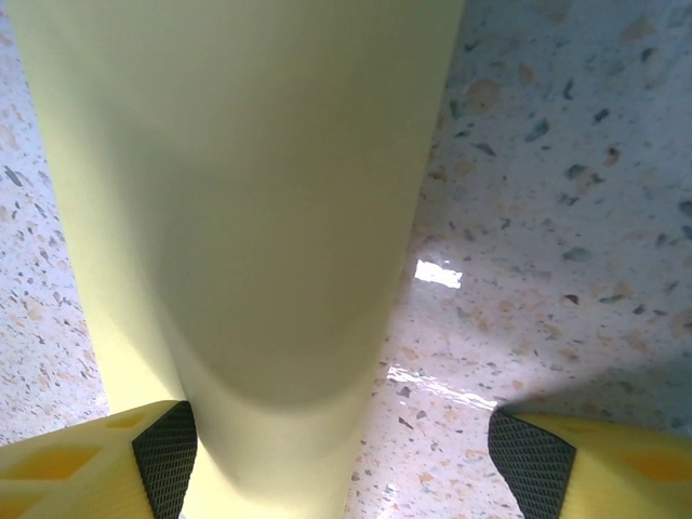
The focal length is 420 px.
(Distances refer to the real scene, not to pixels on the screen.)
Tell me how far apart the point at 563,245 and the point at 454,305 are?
21 mm

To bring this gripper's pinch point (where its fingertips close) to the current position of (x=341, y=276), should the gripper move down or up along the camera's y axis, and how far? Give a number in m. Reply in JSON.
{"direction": "up", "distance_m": 0.032}

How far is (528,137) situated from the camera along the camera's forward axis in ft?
0.195

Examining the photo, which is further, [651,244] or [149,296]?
[149,296]

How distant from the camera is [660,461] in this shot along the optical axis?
66 mm

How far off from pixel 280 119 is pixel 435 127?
0.024 m

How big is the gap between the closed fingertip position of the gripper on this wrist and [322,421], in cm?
0.9

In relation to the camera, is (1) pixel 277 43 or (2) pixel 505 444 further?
(2) pixel 505 444

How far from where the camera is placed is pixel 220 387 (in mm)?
100

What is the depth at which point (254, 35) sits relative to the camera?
6.1cm

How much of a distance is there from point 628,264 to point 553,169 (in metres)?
0.019

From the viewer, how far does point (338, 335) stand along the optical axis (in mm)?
85

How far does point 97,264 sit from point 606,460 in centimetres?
10.9

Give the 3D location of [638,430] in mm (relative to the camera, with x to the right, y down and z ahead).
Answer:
(51, 29, 73)

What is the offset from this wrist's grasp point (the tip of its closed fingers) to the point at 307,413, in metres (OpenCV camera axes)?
(-0.011, 0.000, 0.004)

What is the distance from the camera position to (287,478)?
0.366 ft

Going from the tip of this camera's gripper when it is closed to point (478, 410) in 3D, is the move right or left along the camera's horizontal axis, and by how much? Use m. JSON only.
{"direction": "right", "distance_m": 0.026}

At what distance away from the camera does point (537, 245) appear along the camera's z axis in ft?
0.219

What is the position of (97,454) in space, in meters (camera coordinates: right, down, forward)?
(-0.040, 0.030, 0.067)

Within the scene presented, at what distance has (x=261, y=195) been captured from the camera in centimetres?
7.3

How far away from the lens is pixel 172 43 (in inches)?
2.58

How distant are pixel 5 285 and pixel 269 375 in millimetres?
93

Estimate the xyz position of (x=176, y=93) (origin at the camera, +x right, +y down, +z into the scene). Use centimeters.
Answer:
(-2.8, -2.8, 6.9)

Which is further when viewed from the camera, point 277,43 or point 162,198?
point 162,198
